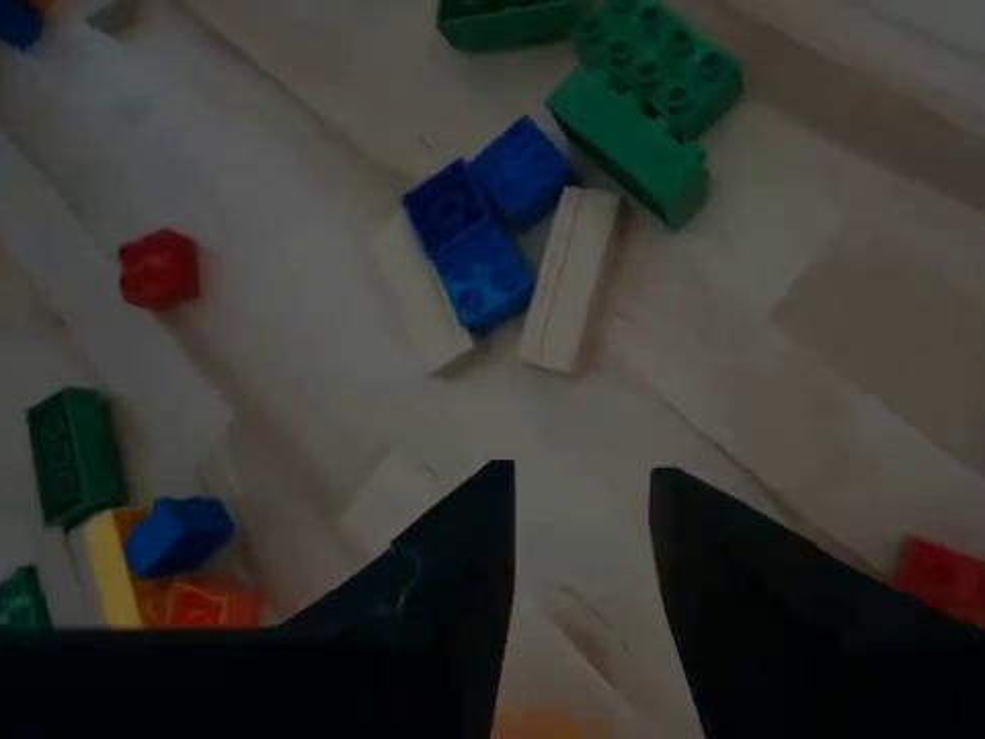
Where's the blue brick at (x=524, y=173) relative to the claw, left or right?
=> left
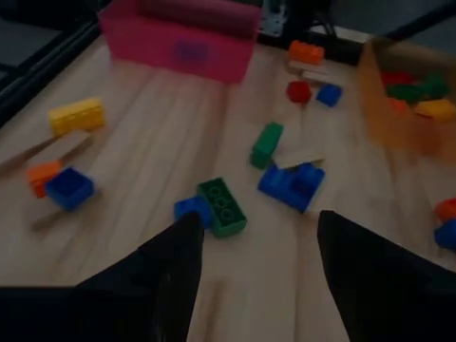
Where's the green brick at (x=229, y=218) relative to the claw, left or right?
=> left
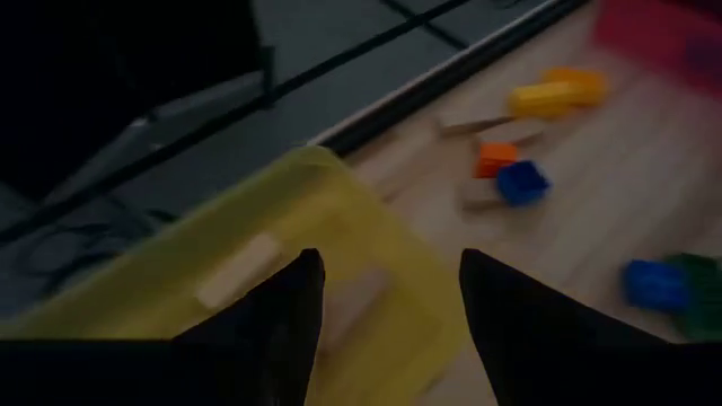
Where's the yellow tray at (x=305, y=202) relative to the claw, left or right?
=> left
